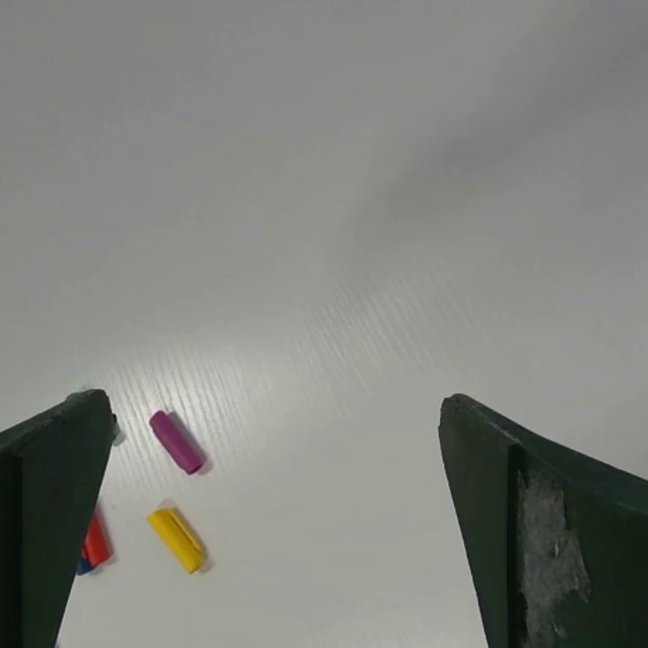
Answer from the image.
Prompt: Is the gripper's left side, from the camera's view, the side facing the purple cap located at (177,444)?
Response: Yes

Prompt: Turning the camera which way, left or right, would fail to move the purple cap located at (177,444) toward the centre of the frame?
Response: Right

